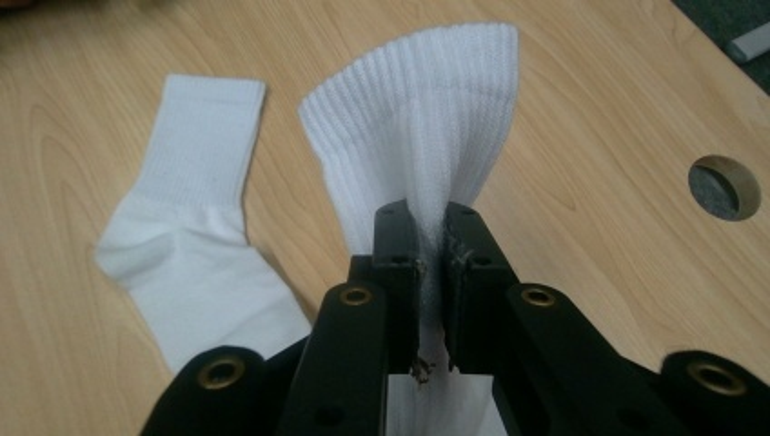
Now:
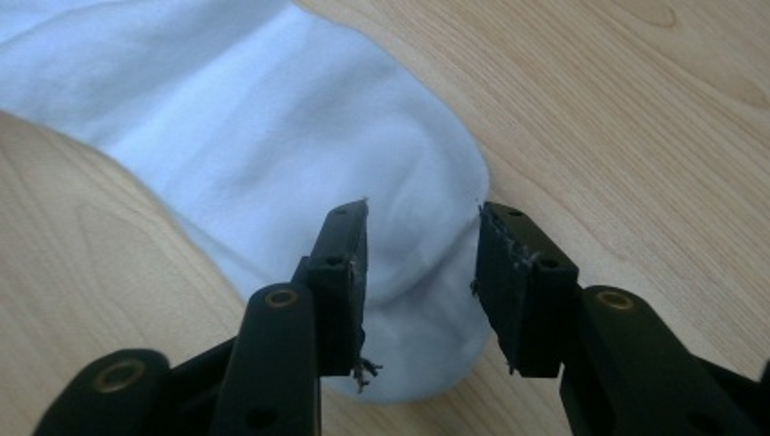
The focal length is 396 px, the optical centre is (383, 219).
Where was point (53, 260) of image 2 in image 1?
[99, 359]
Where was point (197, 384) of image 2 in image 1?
on the gripper
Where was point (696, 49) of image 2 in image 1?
hidden
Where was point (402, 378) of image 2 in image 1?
out of view
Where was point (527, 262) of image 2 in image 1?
on the gripper
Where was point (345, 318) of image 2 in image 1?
on the gripper
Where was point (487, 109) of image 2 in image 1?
hidden
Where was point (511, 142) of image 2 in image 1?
hidden
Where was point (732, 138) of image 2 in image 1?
hidden
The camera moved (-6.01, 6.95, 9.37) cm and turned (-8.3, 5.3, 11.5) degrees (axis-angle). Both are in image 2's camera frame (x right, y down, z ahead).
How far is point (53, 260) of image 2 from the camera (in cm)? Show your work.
Match in image 1: (99, 359)
Lens distortion: small
Corrected for the turn = (99, 359) rotated by (8.3, -5.3, -11.5) degrees = (86, 362)
Disparity in y = 362 - 260 = 102 px
Pixels from centre = 362 - 219 = 143 px
Depth = (focal length × move down - pixels from centre × move ahead) / disparity = (396 × 6.95 - 143 × 9.37) / 102 = (2752.2 - 1339.91) / 102 = 1412.29 / 102 = 13.8 cm
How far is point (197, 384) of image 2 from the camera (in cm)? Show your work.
Match in image 1: it moves with the camera, so can't triangulate
Depth by eye ≈ 6.3 cm
